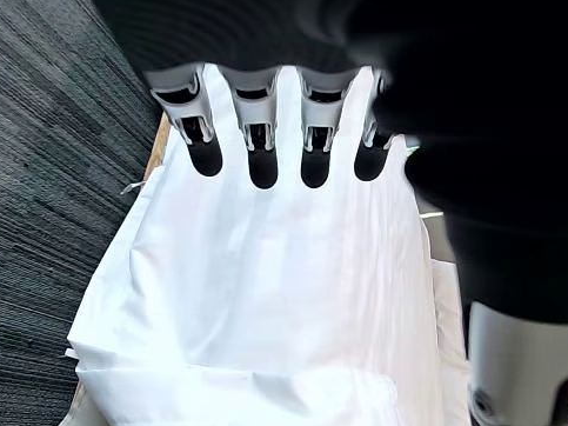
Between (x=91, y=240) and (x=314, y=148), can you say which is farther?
(x=91, y=240)

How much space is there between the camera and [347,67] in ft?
0.246

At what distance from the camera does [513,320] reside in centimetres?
6.2

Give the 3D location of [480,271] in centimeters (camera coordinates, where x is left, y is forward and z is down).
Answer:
(-3.5, 6.2, 1.0)

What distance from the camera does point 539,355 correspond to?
62 millimetres

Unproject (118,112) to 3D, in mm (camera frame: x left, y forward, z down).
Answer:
(326, 795, -195)

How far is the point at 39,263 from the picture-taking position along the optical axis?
62.5cm

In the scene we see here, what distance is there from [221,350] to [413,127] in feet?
0.870

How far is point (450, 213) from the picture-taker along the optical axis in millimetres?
62

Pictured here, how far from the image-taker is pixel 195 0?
0.065m

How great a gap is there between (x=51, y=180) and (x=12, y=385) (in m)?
0.329

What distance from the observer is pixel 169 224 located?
0.381 meters

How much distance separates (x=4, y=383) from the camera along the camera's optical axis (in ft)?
1.808

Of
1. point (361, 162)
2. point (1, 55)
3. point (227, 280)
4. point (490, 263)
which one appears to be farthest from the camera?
point (1, 55)

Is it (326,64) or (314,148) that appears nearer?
(326,64)

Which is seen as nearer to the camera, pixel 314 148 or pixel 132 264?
pixel 314 148

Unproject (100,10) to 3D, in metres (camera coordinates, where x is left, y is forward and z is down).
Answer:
(0.032, 0.072, -0.035)

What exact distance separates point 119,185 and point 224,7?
78.0cm

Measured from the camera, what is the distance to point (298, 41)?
0.223ft

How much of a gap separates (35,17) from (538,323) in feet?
2.727

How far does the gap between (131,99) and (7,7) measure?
0.756 ft

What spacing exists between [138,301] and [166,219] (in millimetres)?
93

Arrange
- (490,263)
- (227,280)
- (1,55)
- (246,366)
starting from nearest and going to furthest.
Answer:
(490,263), (246,366), (227,280), (1,55)
